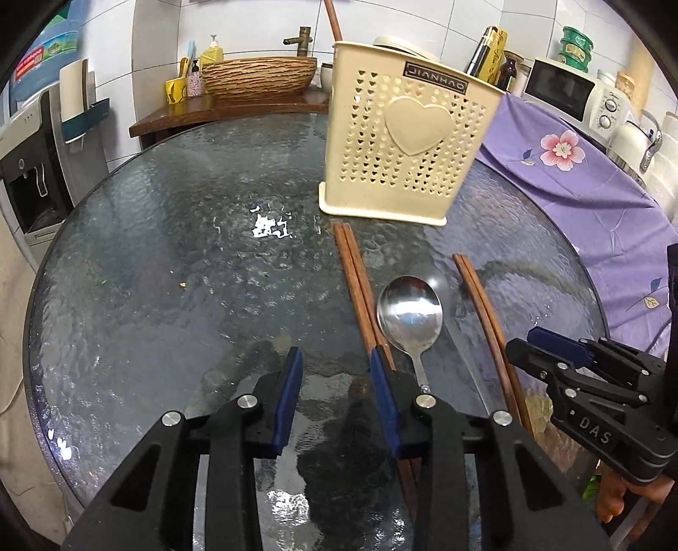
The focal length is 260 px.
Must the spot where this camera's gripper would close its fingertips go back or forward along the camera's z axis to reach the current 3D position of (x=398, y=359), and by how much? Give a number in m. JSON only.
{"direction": "forward", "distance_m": 0.022}

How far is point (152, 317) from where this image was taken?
0.146 meters

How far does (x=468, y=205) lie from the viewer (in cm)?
30.8

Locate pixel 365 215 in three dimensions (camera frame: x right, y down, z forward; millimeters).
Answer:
(26, -67, 243)

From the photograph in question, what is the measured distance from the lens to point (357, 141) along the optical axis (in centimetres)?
18.6

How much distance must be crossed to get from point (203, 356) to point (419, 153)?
222mm

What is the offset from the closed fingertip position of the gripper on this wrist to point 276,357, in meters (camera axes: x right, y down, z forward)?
(-0.036, 0.007, 0.015)

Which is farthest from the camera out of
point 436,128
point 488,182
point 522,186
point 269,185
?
point 522,186

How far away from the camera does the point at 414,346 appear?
0.500ft

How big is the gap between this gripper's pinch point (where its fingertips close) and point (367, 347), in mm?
30

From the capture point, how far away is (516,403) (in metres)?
0.137

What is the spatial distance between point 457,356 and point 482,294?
66 mm

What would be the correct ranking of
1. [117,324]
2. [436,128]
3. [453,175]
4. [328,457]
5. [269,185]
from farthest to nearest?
[269,185] > [453,175] > [436,128] > [117,324] > [328,457]

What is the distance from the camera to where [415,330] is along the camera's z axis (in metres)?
0.151

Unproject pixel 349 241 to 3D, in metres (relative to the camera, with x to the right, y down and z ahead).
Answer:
(0.010, -0.036, 0.211)

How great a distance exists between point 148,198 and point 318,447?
311 mm

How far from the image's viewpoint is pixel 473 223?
27.9cm

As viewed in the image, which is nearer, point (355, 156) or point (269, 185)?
point (355, 156)

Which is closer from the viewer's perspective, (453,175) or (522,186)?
(453,175)

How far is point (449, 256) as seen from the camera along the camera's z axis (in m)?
0.229

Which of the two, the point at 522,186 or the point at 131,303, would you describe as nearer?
the point at 131,303

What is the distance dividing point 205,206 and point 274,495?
251mm

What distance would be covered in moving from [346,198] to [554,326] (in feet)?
0.800

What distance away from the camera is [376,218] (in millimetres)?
244

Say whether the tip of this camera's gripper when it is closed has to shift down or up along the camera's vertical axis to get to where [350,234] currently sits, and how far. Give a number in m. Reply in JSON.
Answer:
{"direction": "up", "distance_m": 0.078}

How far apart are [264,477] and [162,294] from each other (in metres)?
0.141

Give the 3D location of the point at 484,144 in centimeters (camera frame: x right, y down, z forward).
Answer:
(44.1, -42.5, 60.6)
